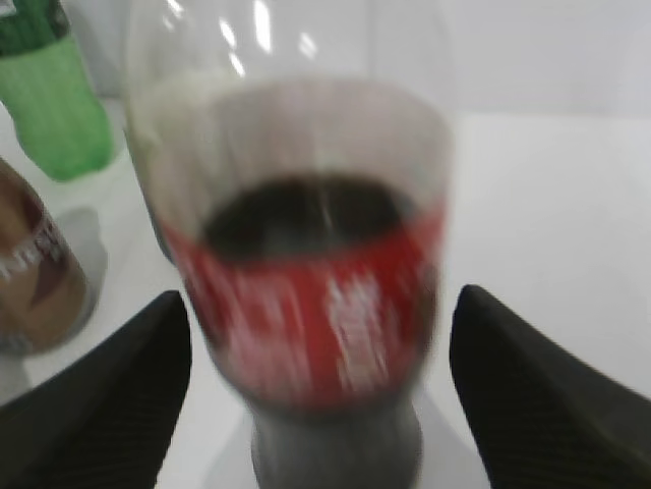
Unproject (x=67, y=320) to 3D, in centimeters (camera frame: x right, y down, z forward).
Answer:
(-11.9, 4.3, 23.1)

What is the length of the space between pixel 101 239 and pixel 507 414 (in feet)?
0.84

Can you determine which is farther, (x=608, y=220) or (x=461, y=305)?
(x=608, y=220)

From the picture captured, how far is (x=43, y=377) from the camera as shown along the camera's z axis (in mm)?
225

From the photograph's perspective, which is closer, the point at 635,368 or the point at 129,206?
the point at 635,368

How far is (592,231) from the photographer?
26.8cm

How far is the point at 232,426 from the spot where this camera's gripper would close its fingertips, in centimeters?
10.6

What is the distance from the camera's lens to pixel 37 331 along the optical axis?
0.22 m

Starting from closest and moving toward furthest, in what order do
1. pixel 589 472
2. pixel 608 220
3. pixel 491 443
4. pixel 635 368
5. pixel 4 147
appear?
pixel 589 472, pixel 491 443, pixel 635 368, pixel 608 220, pixel 4 147

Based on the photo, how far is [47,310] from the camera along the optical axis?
0.717 ft

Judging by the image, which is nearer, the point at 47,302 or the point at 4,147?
the point at 47,302

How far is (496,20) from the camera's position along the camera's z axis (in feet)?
1.03

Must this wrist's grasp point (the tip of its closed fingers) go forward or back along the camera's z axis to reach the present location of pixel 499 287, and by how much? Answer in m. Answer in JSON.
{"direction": "forward", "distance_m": 0.123}

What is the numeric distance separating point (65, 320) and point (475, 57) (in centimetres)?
28.9

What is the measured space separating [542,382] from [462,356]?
34mm

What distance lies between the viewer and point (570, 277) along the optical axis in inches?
9.70

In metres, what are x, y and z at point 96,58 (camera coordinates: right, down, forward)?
(-0.174, -0.125, 0.377)

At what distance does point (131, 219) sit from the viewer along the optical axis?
29.9 cm

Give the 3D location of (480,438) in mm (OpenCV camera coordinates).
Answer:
(32, 44, 105)

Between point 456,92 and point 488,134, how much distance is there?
0.143 feet

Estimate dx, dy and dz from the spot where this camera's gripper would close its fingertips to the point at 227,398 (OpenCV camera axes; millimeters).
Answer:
(-41, 48, 91)

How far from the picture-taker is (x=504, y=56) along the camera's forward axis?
32.6 cm

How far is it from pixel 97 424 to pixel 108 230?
0.24 m

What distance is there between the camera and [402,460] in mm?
187

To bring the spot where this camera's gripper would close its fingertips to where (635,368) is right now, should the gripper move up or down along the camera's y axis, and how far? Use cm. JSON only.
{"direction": "down", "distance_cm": 3.4}

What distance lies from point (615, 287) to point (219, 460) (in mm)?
195

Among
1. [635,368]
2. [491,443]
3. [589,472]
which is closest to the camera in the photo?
[589,472]
